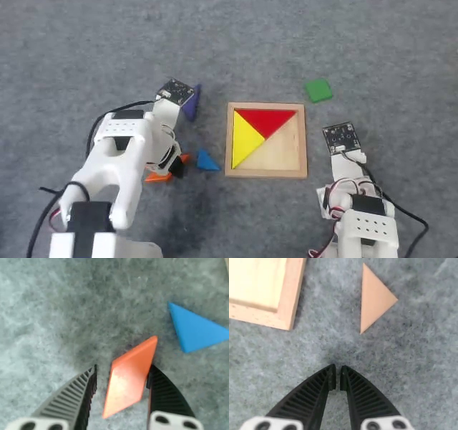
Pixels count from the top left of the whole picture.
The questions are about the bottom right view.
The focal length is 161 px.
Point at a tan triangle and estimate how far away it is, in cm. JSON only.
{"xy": [373, 298], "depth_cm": 11.2}
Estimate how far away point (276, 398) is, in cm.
12.1
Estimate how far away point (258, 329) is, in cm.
11.4
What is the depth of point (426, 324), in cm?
12.9
